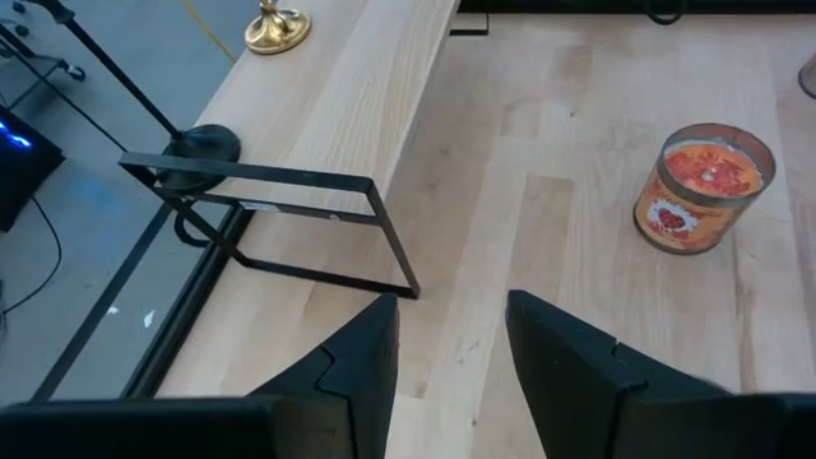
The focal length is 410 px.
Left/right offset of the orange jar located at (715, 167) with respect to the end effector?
Approximately 23.3 centimeters to the right.

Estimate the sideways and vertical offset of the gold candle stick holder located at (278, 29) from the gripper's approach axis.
You'd move 13.8 centimeters to the left and 10.5 centimeters up.

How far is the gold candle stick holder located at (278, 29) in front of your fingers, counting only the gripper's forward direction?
About 33.6 centimeters along the axis.

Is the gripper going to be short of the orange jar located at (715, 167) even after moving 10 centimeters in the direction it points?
Yes.

